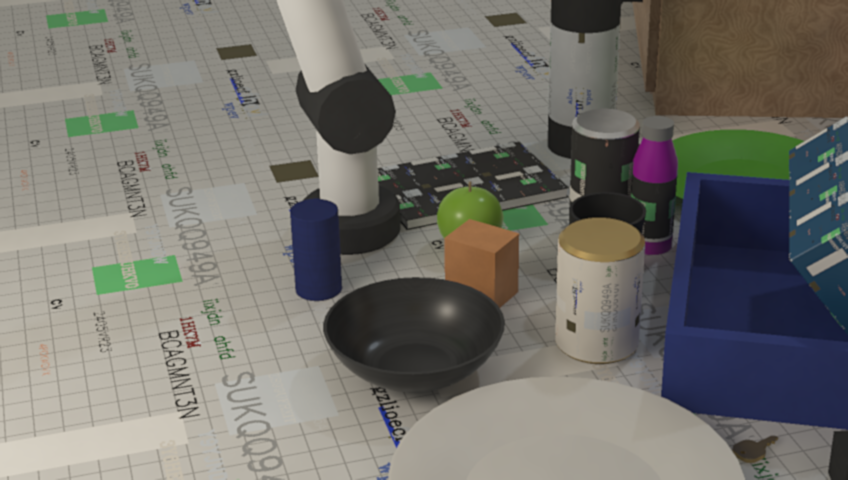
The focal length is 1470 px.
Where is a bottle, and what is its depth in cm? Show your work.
Position in the image: (656, 182)
Endpoints: (650, 254), (658, 116)
Apparent size = √((658 − 650)² + (254 − 116)²) = 138 px
Real size ≈ 14.0 cm
Depth = focal length × real size / apparent size = 1470 × 14.0 / 138 = 149.1 cm
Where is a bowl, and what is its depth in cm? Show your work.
Position in the image: (414, 332)
Endpoints: (324, 334), (502, 334)
Apparent size = 502 − 324 = 178 px
Real size ≈ 15.3 cm
Depth = focal length × real size / apparent size = 1470 × 15.3 / 178 = 126.4 cm
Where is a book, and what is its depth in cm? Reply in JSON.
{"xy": [477, 166], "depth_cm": 160.9}
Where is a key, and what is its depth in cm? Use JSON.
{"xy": [752, 449], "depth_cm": 117.0}
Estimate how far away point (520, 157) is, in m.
1.627
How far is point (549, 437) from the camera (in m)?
1.188
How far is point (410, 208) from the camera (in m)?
1.525
